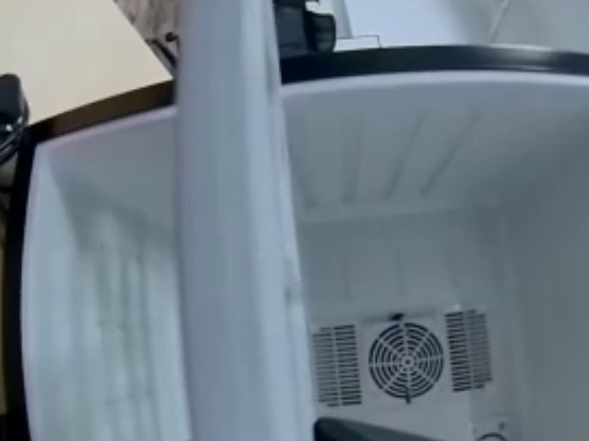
For the fan grille at (404, 354), the width is 83 mm.
Measured from the camera, the fan grille at (404, 354) is 331 mm away.
